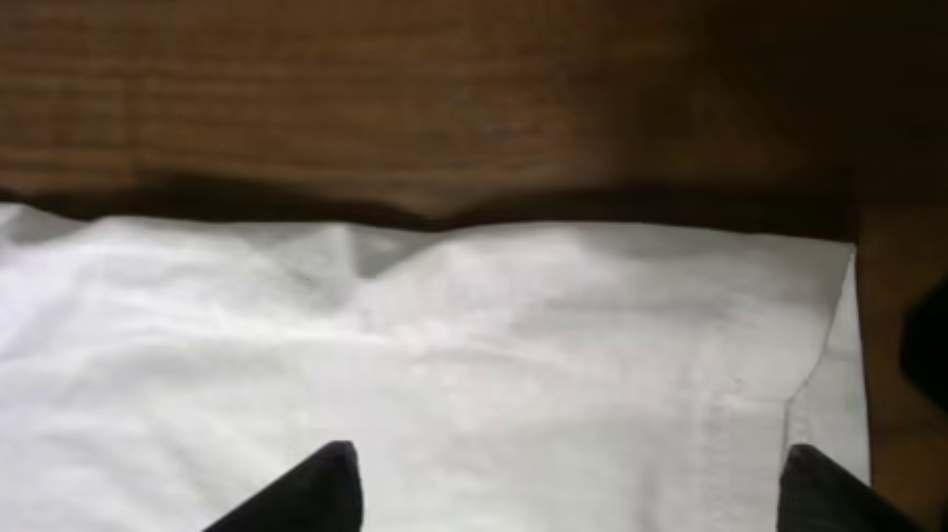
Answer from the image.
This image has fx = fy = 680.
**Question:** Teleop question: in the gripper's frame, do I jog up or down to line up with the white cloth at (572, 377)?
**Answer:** Down.

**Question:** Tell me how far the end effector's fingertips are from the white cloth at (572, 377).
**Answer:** 0.066 meters.

